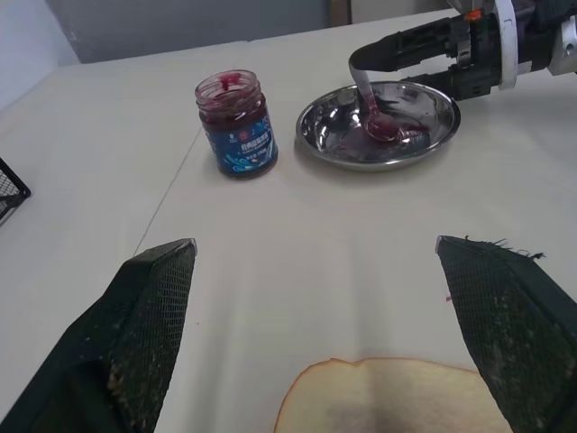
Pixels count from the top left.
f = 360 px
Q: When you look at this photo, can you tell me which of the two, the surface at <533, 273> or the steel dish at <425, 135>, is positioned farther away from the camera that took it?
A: The steel dish at <425, 135> sits farther back.
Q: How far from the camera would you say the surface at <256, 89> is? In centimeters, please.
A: 28.5 cm.
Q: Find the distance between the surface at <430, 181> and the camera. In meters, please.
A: I'd say 0.277 m.
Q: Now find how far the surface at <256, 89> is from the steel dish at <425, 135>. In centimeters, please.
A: It comes to 14.7 cm.
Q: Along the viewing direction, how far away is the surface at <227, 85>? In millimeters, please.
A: Roughly 298 mm.
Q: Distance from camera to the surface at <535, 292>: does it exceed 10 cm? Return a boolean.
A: false
